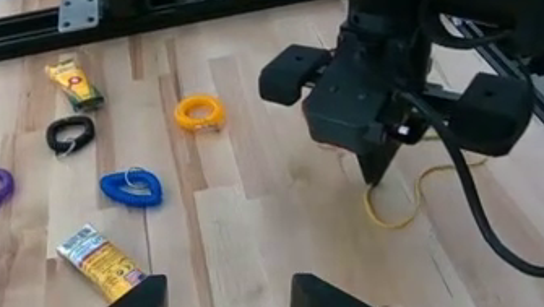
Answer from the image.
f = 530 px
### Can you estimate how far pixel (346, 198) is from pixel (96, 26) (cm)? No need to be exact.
roughly 39 cm

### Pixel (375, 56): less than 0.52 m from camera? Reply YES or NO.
YES

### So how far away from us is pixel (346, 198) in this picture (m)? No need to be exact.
0.46 m, roughly.

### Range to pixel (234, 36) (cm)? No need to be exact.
Roughly 64 cm.

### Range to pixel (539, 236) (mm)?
Looks like 427 mm.

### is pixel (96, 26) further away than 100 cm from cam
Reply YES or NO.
NO

